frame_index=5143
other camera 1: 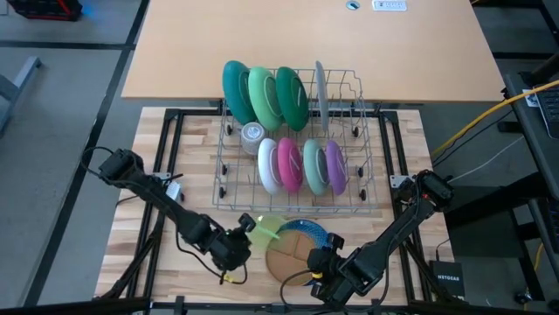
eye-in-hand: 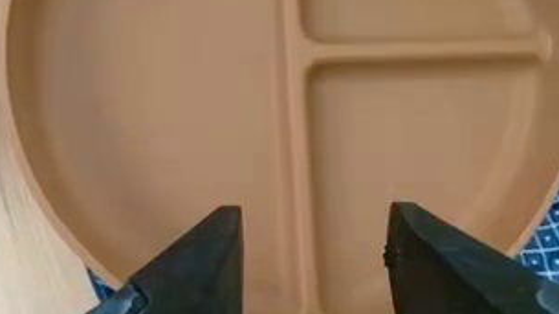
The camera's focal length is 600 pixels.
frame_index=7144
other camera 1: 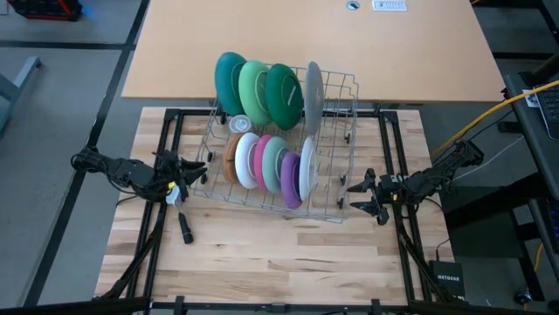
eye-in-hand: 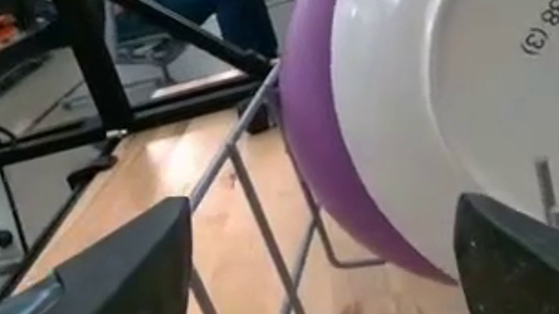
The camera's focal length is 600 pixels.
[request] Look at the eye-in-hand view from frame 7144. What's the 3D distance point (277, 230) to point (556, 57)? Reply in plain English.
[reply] The estimated distance from point (556, 57) to point (277, 230) is 0.278 metres.
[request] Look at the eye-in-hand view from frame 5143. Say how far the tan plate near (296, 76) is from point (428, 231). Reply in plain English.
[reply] The actual distance between the tan plate near (296, 76) and point (428, 231) is close to 0.105 metres.
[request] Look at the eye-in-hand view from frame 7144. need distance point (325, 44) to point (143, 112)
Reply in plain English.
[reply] As the crow flies, point (325, 44) to point (143, 112) is 0.541 metres.
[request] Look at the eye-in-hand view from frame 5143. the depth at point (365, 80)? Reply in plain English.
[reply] Relative to the camera, point (365, 80) sits at a depth of 0.197 metres.
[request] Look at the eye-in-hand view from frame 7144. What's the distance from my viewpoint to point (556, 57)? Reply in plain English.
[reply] Looking through the camera, point (556, 57) is about 0.183 metres away.
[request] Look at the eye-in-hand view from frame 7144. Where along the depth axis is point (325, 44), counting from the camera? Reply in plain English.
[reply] The depth of point (325, 44) is 0.223 metres.
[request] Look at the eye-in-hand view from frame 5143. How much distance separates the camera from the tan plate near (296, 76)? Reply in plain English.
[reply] Measured from the camera, the tan plate near (296, 76) is 0.188 metres away.
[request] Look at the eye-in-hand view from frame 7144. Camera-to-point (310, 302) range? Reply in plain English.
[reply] From where the picture was taken, point (310, 302) is about 0.357 metres away.
